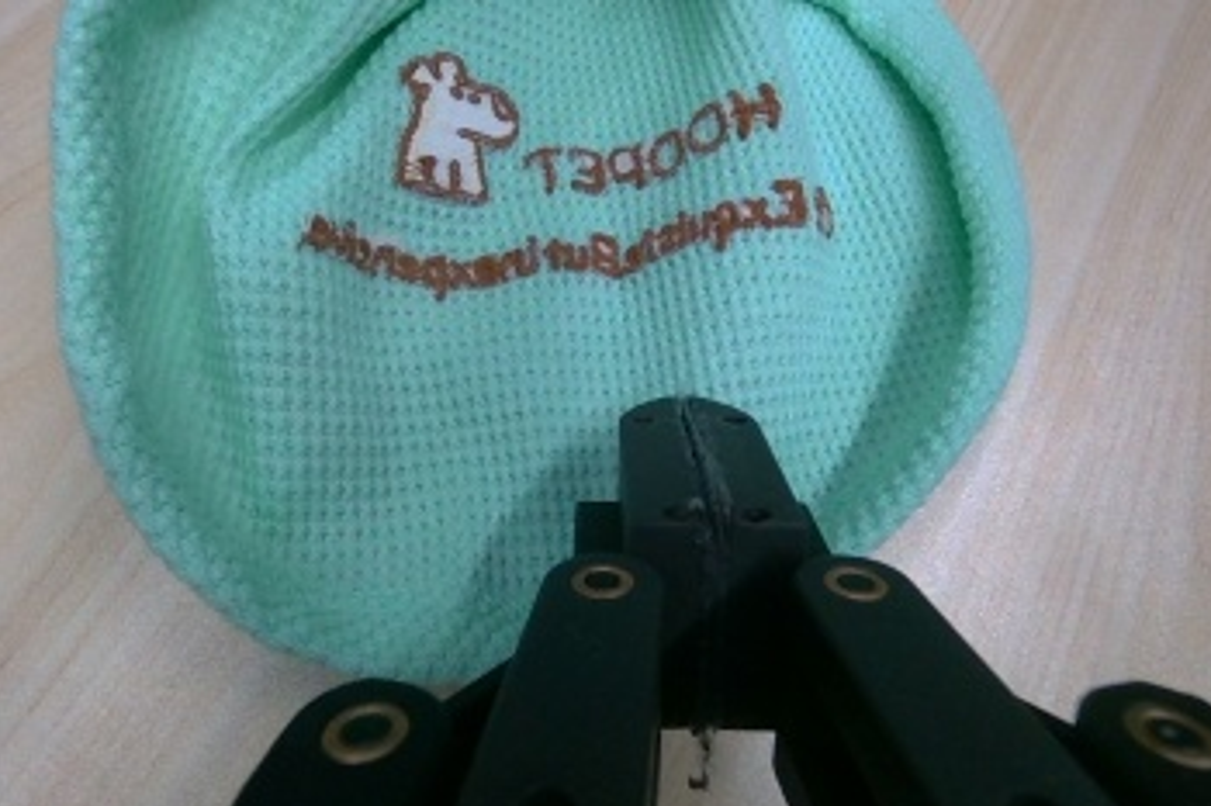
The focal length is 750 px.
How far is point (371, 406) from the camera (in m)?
0.09
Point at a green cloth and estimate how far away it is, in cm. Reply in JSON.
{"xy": [454, 223], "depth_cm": 10.3}
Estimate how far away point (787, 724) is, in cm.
7.5
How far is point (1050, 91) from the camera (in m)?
0.15
